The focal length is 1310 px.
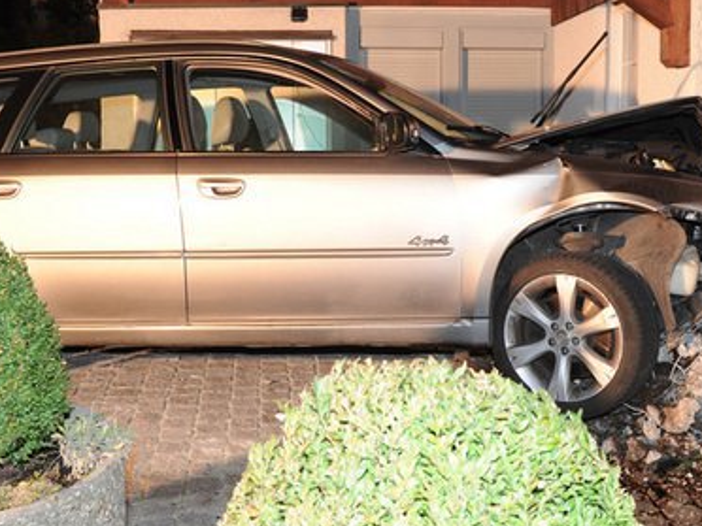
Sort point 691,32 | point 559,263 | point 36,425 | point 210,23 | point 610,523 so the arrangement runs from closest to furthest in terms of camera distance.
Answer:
point 610,523 → point 36,425 → point 559,263 → point 691,32 → point 210,23

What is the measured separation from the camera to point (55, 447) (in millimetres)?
4450

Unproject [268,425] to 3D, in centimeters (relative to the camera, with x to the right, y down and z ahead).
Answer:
(-41, 81, 654)

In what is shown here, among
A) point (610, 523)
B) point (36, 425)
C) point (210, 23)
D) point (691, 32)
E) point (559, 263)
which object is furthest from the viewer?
point (210, 23)

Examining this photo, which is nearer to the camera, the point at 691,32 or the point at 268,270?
the point at 268,270

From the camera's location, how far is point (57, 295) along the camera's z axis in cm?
702

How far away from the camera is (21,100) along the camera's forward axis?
24.1 ft

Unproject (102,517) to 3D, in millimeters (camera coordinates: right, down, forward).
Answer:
(-753, 773, 3970)

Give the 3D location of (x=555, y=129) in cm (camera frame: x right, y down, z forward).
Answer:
(113, -74, 717)

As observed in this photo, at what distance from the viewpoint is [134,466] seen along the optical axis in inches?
236

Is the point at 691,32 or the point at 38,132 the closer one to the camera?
the point at 38,132

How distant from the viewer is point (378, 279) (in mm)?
6835

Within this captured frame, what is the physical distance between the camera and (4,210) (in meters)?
7.06

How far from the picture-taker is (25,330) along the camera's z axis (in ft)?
13.4

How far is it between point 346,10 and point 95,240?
7.43 m

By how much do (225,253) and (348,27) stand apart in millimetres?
7483

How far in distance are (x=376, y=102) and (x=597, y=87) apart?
550 cm

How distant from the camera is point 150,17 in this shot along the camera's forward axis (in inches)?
541

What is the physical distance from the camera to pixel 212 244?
687 centimetres

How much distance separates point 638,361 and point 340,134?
2.46 meters

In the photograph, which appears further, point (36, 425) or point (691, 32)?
point (691, 32)

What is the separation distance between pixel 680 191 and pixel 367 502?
4.76 metres

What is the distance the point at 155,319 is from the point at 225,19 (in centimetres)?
736
